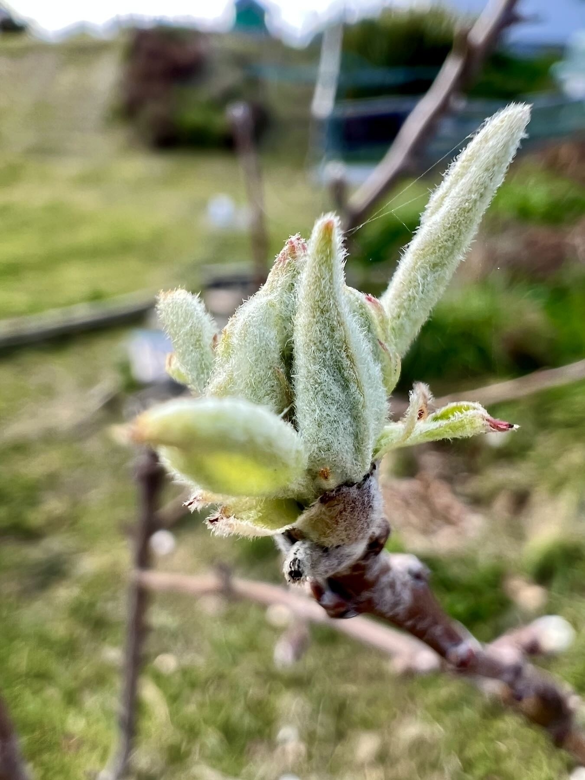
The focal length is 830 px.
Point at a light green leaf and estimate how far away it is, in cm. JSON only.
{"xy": [452, 224], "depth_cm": 9.2}
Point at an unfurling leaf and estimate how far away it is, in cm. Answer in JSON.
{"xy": [332, 369], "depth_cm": 8.8}
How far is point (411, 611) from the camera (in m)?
0.101
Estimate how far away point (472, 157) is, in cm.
9.2
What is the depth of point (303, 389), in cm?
8.8
